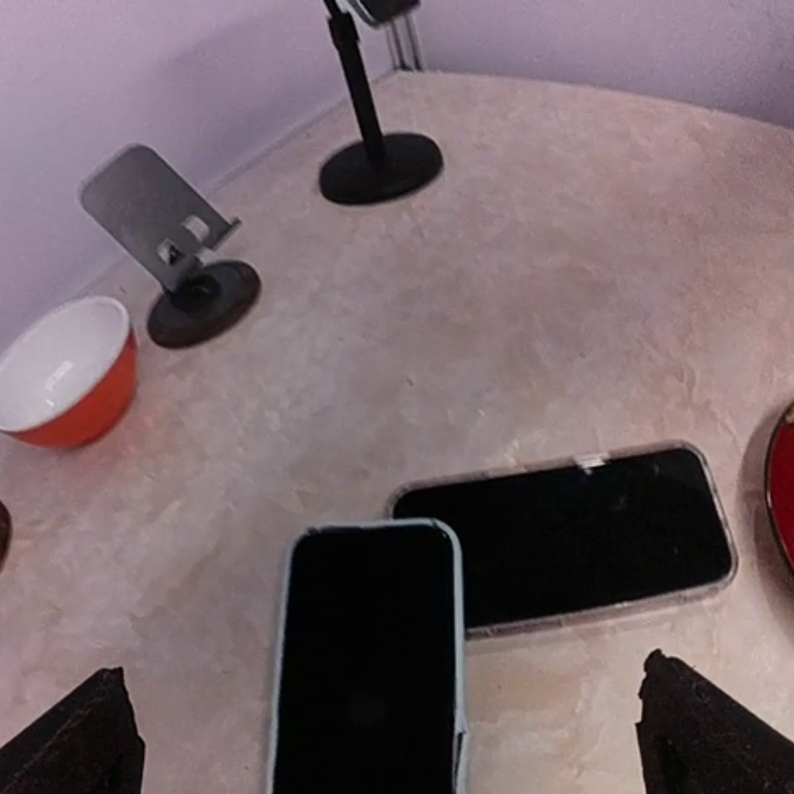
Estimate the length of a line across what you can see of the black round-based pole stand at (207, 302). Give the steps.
Real size: about 9.2 cm
Edges: (153, 338), (255, 272)
Size in pixels = sqrt((255 - 153)^2 + (338 - 272)^2) = 121 px
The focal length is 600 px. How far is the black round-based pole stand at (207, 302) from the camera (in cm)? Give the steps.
Depth = focal length * real size / size in pixels = 600 * 9.2 / 121 = 45.6 cm
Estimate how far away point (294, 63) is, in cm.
62.5
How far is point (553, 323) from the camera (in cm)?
34.3
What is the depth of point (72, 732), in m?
0.072
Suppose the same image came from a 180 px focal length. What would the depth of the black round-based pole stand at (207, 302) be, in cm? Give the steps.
Depth = focal length * real size / size in pixels = 180 * 9.2 / 121 = 13.7 cm
